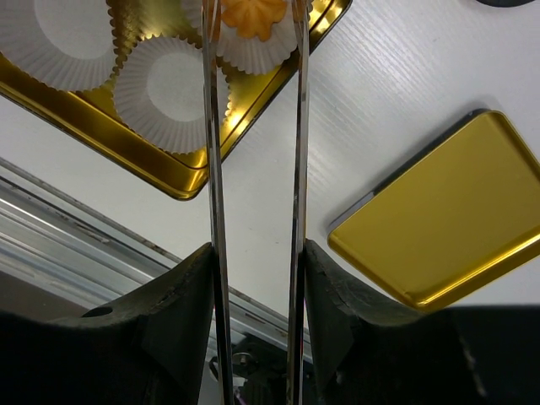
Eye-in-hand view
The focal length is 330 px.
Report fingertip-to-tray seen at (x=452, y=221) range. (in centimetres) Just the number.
24.2
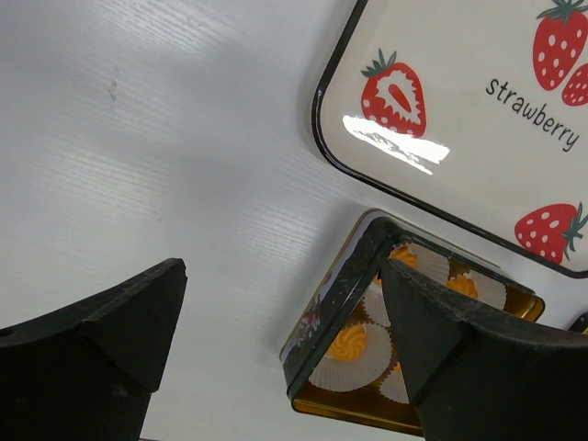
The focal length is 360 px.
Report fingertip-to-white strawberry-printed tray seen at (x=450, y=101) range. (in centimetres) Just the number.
19.9
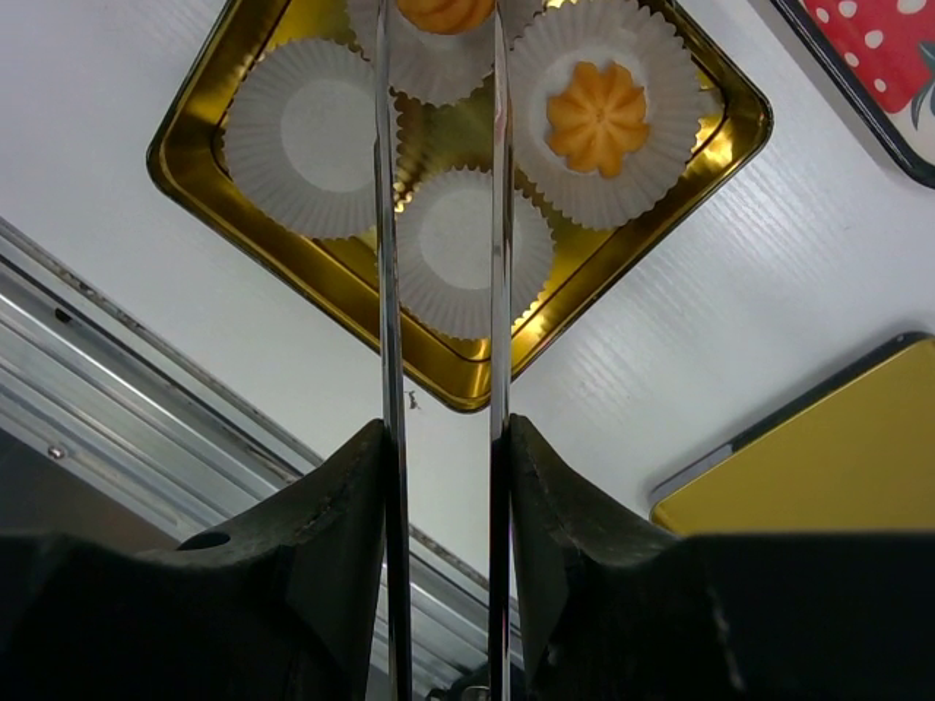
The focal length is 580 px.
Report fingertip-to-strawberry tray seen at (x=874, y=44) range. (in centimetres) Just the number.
22.7
